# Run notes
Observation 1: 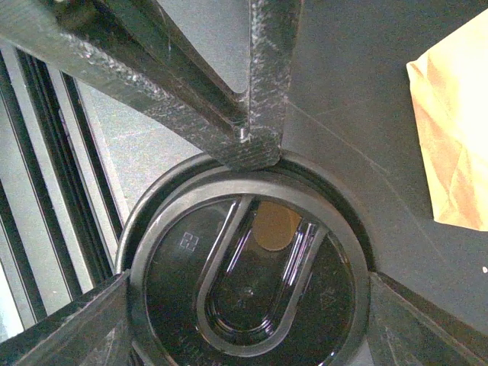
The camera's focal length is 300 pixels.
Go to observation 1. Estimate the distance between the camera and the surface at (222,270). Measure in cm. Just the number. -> 8.8
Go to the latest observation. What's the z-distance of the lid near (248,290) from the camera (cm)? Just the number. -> 8.8
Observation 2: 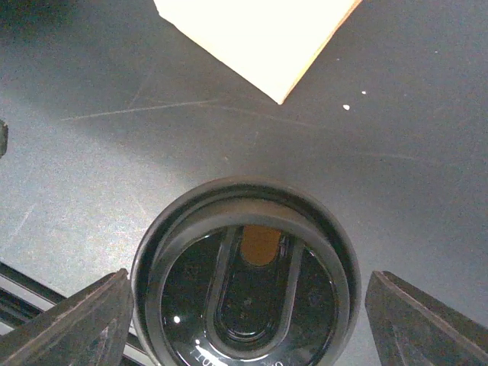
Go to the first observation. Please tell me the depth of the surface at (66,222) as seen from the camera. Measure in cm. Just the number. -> 20.9
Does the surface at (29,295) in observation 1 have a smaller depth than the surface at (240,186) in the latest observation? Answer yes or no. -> no
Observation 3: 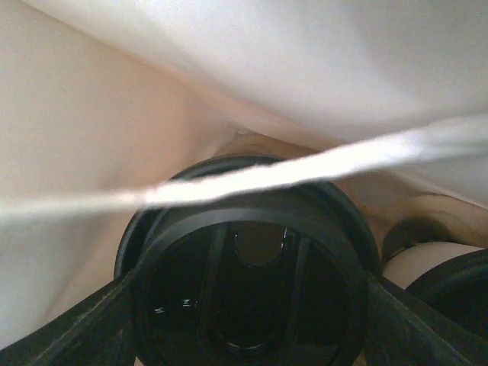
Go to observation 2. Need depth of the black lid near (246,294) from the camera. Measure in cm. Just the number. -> 10.4
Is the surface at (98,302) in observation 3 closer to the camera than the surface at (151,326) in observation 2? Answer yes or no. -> yes
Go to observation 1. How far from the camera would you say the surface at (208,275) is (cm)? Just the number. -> 8.6
